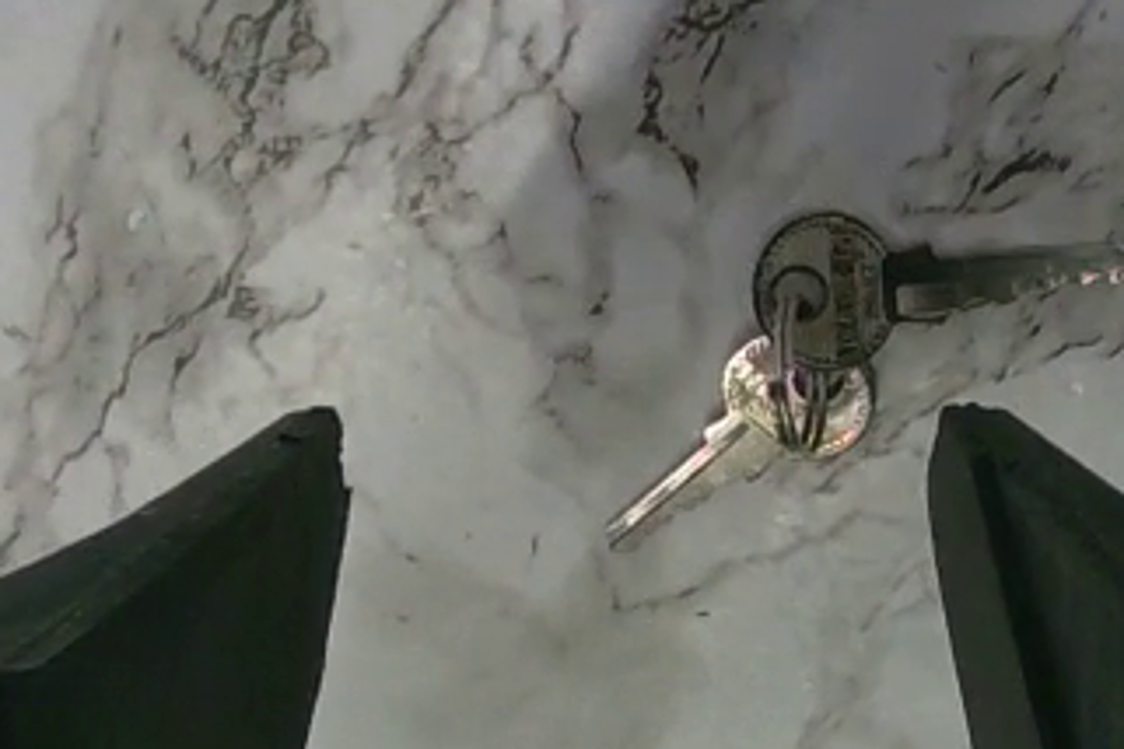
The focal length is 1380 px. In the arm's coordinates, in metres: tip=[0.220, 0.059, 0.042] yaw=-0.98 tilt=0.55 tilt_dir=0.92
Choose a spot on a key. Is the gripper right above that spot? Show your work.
Key: pixel (849, 292)
Going straight down, the gripper lands at: (700, 344)
Error right in the image ~ 0.019 m
Error up in the image ~ 0.008 m
Image right, in the arm's axes = (cos(yaw), sin(yaw)) = (cos(-0.98), sin(-0.98)) = (0.557, -0.830)
Image up, in the arm's axes = (-sin(yaw), cos(yaw)) = (0.830, 0.557)
Move = error right * image right + error up * image up = 0.019 * (0.557, -0.830) + 0.008 * (0.830, 0.557) = (0.017, -0.011) m
Target = tip + move = (0.220, 0.059) + (0.017, -0.011) = (0.237, 0.048) m
Distance to move = sqrt(0.017**2 + (-0.011)**2) = 0.02025 m
Lined up (within 0.02 m)? 0.02025 >= 0.02, so no
